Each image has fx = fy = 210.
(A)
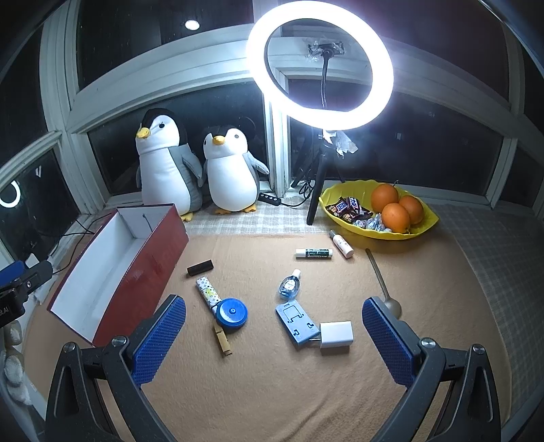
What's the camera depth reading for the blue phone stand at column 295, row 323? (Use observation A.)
Roughly 29.6 centimetres from the viewpoint.

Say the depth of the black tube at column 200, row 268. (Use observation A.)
Somewhere near 38.5 centimetres.

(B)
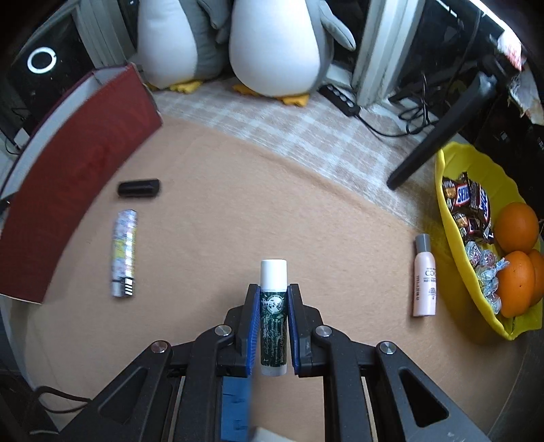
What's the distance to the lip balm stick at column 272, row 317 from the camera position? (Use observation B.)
Around 10.0 centimetres.

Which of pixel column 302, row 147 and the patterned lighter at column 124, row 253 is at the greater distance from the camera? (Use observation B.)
I'd go with pixel column 302, row 147.

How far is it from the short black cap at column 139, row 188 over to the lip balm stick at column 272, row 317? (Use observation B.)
About 17.6 centimetres, straight-line.

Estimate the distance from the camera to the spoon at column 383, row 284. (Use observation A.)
Around 34.1 centimetres.

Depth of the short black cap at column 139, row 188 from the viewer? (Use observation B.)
Looks like 17.4 centimetres.

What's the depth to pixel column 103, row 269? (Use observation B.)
It's 16.0 centimetres away.

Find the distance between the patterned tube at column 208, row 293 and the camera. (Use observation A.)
Approximately 34.5 centimetres.

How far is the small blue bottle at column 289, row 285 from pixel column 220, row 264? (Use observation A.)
I'd say 15.0 centimetres.

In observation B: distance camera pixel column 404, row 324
I'd say 14.2 centimetres.

